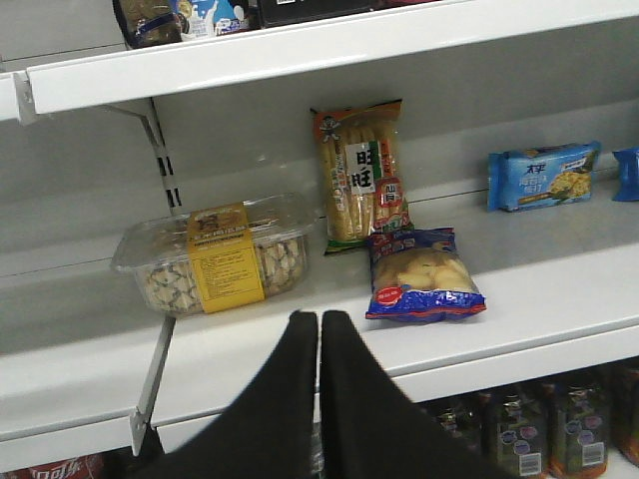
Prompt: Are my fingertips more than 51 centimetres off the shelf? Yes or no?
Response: no

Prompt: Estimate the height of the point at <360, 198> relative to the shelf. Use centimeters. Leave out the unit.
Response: 6.8

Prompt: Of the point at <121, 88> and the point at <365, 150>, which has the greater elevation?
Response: point at <121, 88>

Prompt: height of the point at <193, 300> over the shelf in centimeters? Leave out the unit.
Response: 2.4

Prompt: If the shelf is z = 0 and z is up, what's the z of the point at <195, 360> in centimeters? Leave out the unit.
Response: 0.0

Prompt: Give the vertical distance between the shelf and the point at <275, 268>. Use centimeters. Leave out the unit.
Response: 4.2

